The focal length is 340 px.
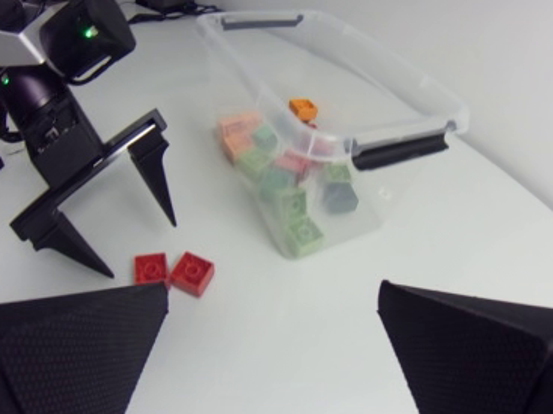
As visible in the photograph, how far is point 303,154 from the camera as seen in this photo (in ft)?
0.702

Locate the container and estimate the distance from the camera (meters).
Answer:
(413, 88), 0.312 meters

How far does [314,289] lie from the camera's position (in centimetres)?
33.6

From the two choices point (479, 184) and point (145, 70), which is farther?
point (145, 70)

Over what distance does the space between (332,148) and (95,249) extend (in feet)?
0.904

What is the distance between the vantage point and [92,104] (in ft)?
1.725

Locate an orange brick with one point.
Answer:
(302,107)

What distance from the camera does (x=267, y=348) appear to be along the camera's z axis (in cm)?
29.0

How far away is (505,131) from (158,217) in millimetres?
584

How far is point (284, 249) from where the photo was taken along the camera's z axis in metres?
0.353

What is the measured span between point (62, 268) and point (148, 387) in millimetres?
162

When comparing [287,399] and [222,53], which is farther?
[222,53]

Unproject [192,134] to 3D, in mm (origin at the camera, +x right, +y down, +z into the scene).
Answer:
(-124, -106, 487)

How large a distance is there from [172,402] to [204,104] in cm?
45.2

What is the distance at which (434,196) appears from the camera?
453 mm

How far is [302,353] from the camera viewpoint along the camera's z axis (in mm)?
290

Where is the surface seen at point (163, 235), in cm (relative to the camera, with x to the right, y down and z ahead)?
(-12.3, 3.1, 36.0)

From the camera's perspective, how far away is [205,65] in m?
0.655

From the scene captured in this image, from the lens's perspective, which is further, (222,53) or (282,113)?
(222,53)
